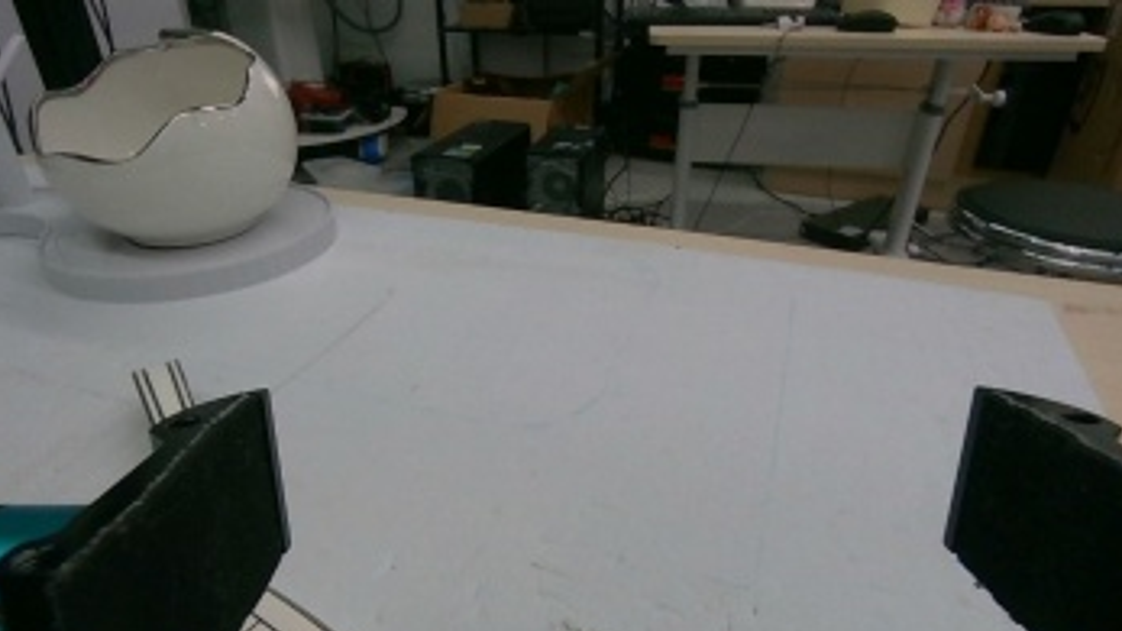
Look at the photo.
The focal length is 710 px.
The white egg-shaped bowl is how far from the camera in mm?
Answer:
Approximately 343 mm.
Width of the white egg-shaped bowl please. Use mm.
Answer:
Somewhere near 125 mm.
